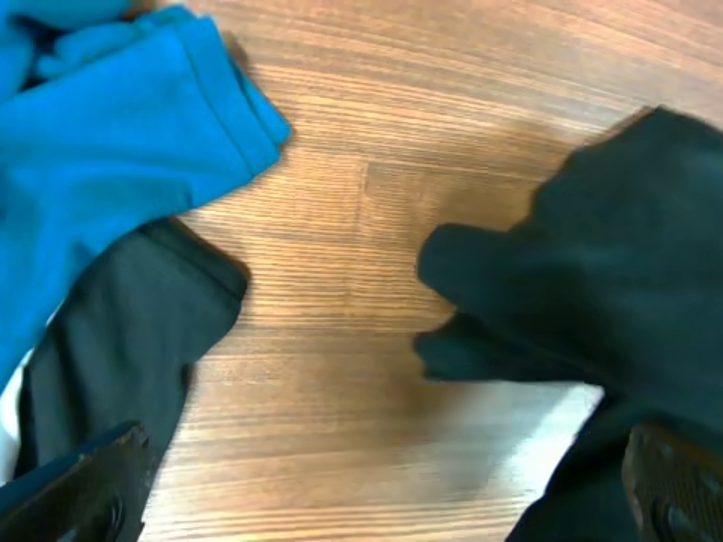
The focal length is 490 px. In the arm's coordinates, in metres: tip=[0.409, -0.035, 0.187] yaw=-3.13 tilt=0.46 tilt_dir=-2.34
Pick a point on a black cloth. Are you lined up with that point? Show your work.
Black cloth: pixel (148, 310)
Where the gripper would land: (278, 285)
Error right in the image ≈ -0.066 m
Error up in the image ≈ -0.007 m
Image right, in the arm's axes = (cos(yaw), sin(yaw)) = (cos(-3.13), sin(-3.13)) = (-1.000, -0.012)
Image up, in the arm's axes = (-sin(yaw), cos(yaw)) = (0.012, -1.000)
Move = error right × image right + error up × image up = -0.066 × (-1.000, -0.012) + (-0.007) × (0.012, -1.000) = (0.066, 0.008) m
Target = tip + move = (0.409, -0.035) + (0.066, 0.008) = (0.475, -0.027) m
Distance to move = √(0.066² + 0.008²) = 0.066 m
Lined up (within 0.02 m)? 0.066 ≥ 0.02, so no
